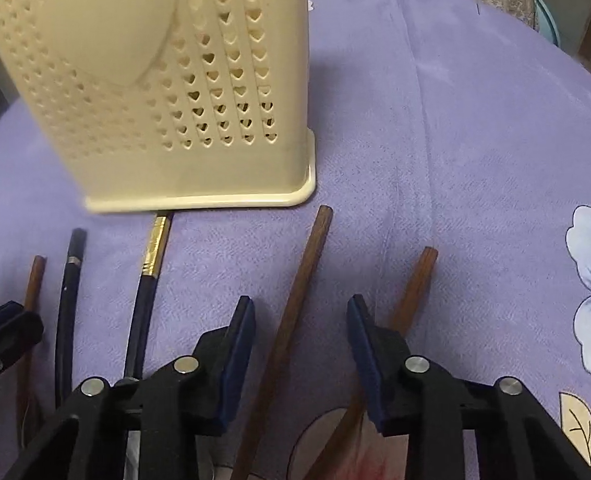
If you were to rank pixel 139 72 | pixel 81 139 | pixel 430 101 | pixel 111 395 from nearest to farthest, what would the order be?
pixel 111 395, pixel 139 72, pixel 81 139, pixel 430 101

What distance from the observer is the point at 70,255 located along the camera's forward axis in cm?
14.6

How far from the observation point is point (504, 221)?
0.142 metres

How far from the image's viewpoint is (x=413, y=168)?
162 millimetres

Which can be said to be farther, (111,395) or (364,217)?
(364,217)

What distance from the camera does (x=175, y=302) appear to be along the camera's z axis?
13.5cm

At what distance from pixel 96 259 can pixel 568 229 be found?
0.264 m

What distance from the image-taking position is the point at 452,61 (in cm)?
21.7

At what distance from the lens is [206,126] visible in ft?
0.386

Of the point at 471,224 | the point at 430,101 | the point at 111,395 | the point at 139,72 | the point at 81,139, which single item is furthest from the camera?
the point at 430,101

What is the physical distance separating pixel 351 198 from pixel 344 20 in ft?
0.732

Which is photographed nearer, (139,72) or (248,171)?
(139,72)

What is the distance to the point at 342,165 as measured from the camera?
166 mm

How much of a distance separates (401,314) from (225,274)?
78mm

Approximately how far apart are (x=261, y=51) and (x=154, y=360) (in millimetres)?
127

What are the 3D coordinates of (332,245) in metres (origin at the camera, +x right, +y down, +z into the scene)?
(0.016, 0.002, 0.143)

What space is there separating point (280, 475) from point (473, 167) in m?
0.181

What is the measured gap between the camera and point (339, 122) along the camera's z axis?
0.600 ft

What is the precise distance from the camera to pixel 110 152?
0.125 meters

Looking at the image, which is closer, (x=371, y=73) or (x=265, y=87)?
(x=265, y=87)

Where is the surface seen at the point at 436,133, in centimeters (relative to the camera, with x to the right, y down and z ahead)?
(8.6, -6.4, 17.5)

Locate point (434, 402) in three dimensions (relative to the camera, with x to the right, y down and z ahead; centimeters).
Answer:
(3.3, 3.9, 6.4)

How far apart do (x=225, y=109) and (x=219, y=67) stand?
0.019 metres
